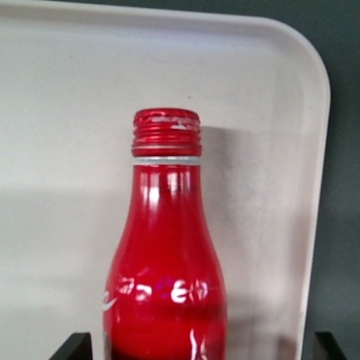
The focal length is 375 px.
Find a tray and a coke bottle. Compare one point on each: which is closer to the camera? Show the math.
Tray: at (23, 123), depth ≈ 18.6 cm
Coke bottle: at (164, 298), depth ≈ 13.6 cm
Compare the depths: 13.6 < 18.6
Closer: coke bottle
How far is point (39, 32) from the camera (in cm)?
18.3
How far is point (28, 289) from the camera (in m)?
0.194
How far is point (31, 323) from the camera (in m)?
0.195
